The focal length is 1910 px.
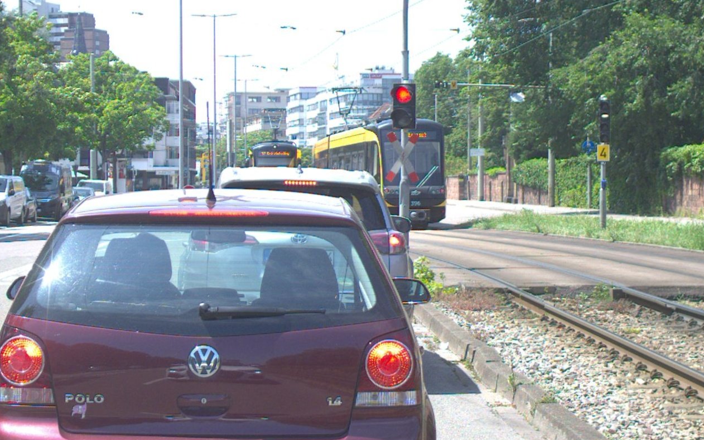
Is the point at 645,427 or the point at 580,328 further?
the point at 580,328

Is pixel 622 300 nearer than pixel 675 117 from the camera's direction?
Yes

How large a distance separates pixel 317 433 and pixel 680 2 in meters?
67.1

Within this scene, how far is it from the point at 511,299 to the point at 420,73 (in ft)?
26.2

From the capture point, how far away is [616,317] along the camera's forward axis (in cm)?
2154

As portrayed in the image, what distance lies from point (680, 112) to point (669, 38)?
2.77 meters

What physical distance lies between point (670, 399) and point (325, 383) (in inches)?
307

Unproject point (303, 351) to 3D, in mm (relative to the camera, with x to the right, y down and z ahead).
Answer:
(-163, 433, 6354)

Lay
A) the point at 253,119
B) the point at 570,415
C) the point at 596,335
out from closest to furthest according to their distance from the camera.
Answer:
the point at 570,415 → the point at 596,335 → the point at 253,119

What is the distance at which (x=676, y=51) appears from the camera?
6968 centimetres

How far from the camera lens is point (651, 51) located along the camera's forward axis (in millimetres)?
69664

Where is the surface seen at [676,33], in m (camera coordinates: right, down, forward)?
(11.90, -6.81, 70.56)

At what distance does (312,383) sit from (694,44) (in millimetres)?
64902

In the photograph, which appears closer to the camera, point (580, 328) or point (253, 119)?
point (580, 328)

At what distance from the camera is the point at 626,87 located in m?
70.2

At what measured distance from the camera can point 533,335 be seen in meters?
19.3

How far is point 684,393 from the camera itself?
563 inches

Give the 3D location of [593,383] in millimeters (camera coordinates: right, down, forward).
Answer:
(1880, 1266, 14948)

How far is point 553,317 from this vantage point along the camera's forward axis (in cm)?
2175

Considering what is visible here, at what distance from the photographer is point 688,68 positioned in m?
69.7

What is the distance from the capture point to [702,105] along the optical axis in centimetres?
6825

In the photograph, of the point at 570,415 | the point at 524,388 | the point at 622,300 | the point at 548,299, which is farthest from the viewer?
the point at 622,300

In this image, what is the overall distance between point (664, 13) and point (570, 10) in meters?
8.67
